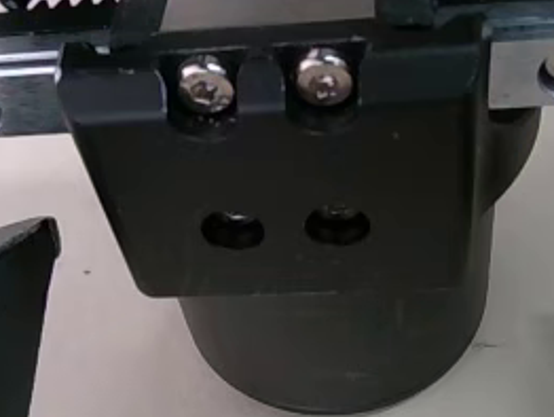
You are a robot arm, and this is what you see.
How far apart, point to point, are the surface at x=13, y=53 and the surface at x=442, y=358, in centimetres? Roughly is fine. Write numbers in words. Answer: Seven centimetres.
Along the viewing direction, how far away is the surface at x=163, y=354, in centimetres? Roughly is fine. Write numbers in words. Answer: Thirteen centimetres.
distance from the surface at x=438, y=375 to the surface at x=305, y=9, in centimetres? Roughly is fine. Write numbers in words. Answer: Seven centimetres.
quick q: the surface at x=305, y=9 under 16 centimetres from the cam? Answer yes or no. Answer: Yes.
